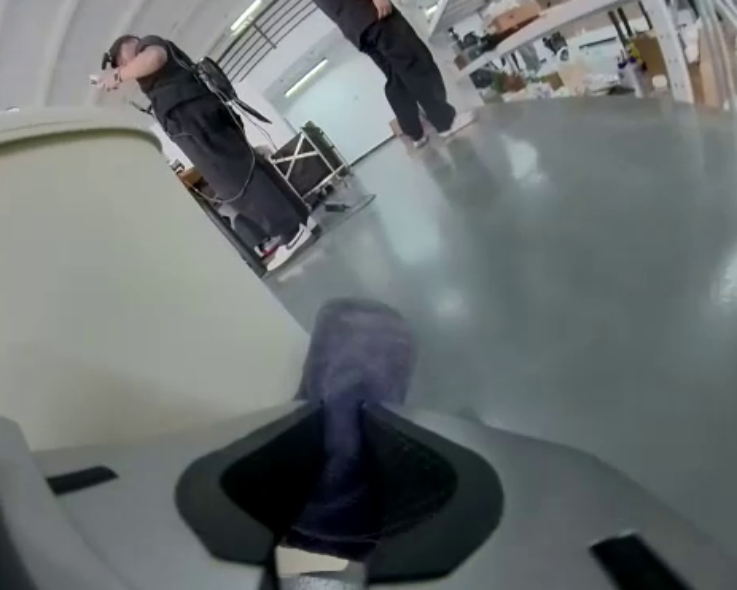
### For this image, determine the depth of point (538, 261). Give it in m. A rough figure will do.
Maybe 0.3 metres.

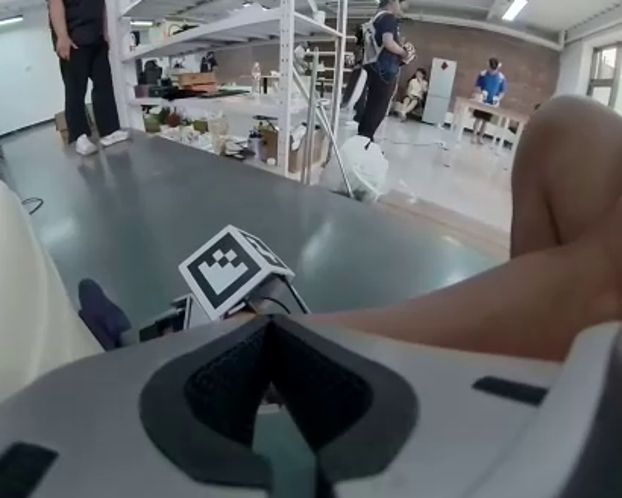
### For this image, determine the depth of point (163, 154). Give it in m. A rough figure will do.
Maybe 1.2 metres.

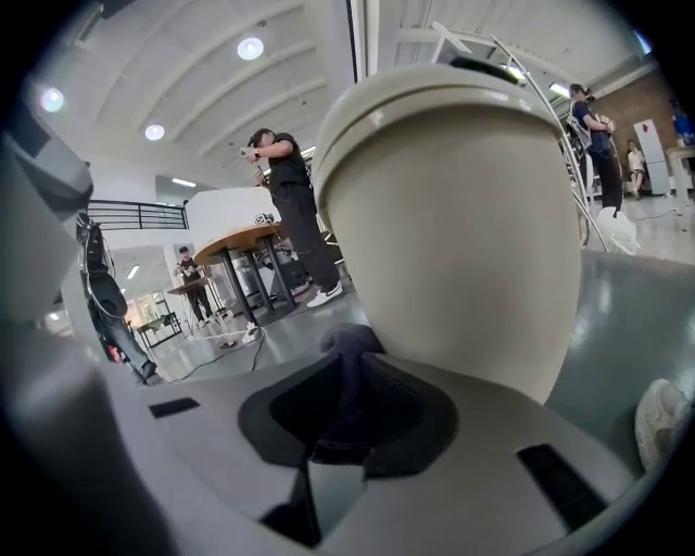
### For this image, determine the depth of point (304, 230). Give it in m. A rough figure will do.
Maybe 1.2 metres.

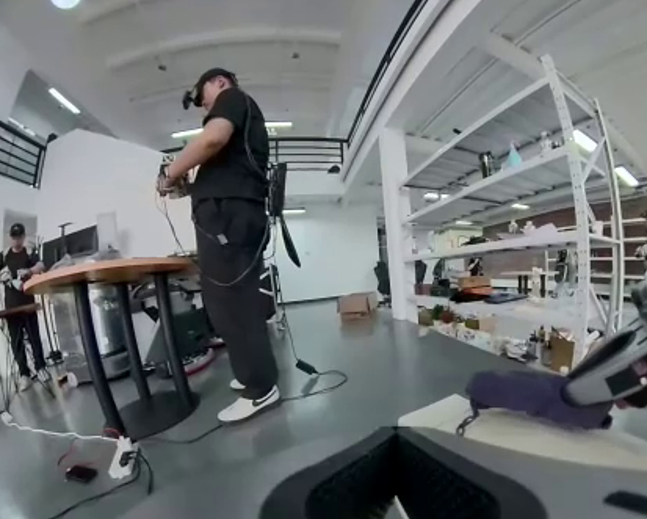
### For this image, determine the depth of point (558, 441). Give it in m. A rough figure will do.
Maybe 0.1 metres.

